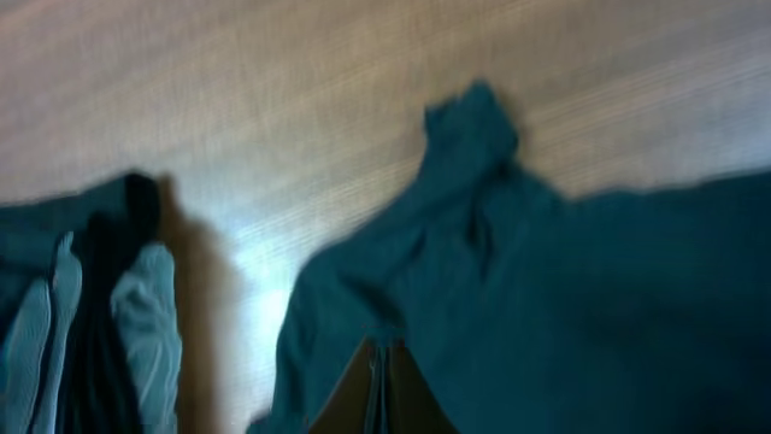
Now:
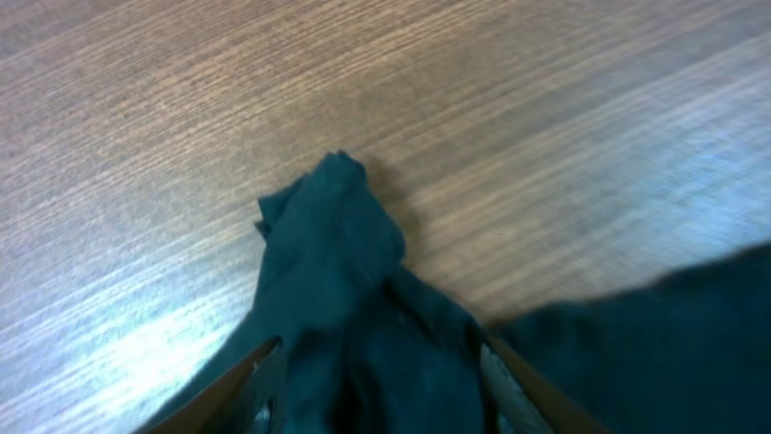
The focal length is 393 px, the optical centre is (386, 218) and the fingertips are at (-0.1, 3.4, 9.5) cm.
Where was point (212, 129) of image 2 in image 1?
[390, 61]
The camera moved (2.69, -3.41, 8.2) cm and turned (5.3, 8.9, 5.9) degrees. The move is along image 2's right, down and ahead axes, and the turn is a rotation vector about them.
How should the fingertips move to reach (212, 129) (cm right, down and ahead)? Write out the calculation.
Match in image 1: (390, 61)
Lens distortion: small
With the camera's turn undone = (390, 61) rotated by (-5.3, -8.9, -5.9) degrees = (315, 103)
Disparity in x = 315 − 212 = 103 px
Pixels from centre = 315 − 386 = -71 px
Depth = (focal length × move right − pixels from centre × move ahead) ÷ disparity = (393 × 2.69 − (-71) × 8.2) ÷ 103 = (1057.17 − (-582.2)) ÷ 103 = 1639.37 ÷ 103 = 15.9 cm
Right of the camera = (x − centre x) × depth ÷ focal length = (212 − 386) × 15.9 ÷ 393 = -7.0 cm
Down from the camera = (y − centre y) × depth ÷ focal length = (129 − 218) × 15.9 ÷ 393 = -3.6 cm
From the fingertips = (right, down, depth) − fingertips = (-7.0, -3.6, 15.9) − (-0.1, 3.4, 9.5) = (-6.9, -7.0, 6.4) cm
Between the fingers? no
